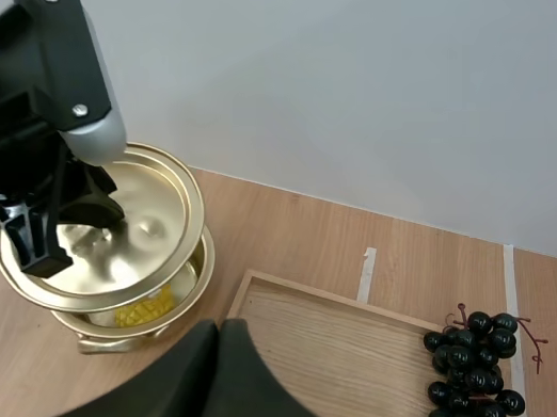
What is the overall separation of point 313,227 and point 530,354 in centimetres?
27.1

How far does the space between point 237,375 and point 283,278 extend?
1.205ft

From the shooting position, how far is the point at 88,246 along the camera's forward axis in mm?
332

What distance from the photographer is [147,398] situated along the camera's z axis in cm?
6.8

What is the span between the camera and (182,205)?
1.185ft

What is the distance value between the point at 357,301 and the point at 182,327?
192 mm

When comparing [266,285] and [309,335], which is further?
[266,285]

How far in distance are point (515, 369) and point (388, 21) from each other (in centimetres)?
36.0

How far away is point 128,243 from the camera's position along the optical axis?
0.34m

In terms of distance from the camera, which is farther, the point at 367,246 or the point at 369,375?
the point at 367,246

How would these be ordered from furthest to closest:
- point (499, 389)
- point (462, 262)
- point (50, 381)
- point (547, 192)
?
point (462, 262), point (547, 192), point (50, 381), point (499, 389)

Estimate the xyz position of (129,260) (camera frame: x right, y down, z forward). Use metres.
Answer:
(-0.120, 0.042, 0.329)

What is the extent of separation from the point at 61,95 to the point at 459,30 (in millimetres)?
313

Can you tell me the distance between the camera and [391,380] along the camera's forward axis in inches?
15.52

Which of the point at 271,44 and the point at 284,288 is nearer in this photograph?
the point at 271,44

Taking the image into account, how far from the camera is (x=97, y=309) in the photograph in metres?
0.30

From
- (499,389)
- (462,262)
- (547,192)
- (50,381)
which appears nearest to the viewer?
(499,389)

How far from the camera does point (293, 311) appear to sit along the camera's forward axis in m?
0.43

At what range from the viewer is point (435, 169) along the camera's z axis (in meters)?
0.47

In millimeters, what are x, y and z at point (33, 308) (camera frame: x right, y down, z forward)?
(-263, 108, 429)

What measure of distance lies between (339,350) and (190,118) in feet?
1.06

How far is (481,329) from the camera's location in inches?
14.58

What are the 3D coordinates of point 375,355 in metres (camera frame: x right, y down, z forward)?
(0.096, 0.148, 0.409)
